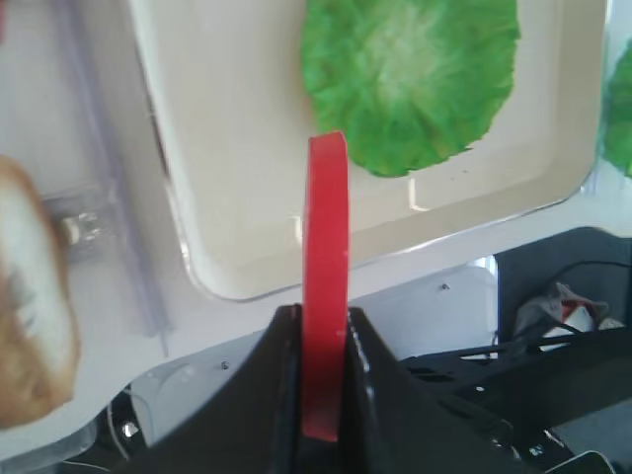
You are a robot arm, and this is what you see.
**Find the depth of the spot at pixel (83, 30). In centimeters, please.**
About 21.1 centimeters from the camera.

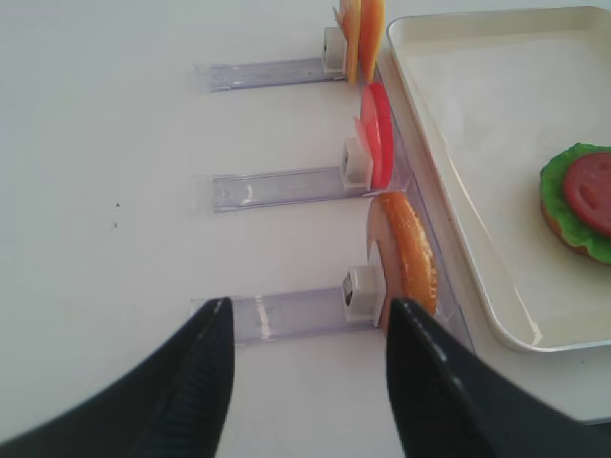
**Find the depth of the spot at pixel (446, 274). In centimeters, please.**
About 34.8 centimeters from the camera.

